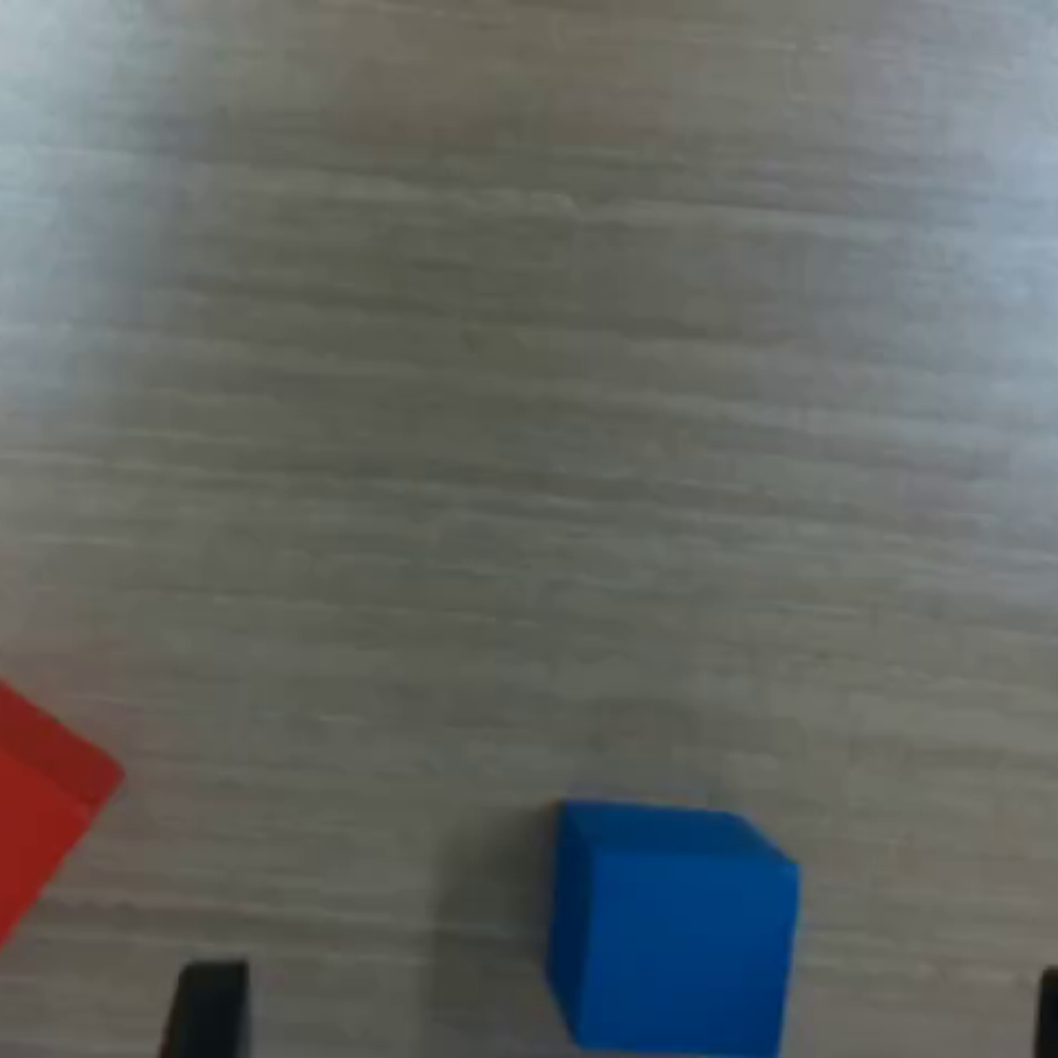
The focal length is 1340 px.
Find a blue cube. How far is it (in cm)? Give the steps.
Pixel: (675, 898)
Opposite edges: (551, 922), (792, 940)
Span in pixels = √((792 − 551)² + (940 − 922)²) = 242 px
Real span ≈ 3.3 cm
Distance from the camera = focal length × real span ÷ span in pixels = 1340 × 3.3 ÷ 242 = 18.3 cm
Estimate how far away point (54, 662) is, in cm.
19.2
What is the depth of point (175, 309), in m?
0.189
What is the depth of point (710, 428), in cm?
19.0
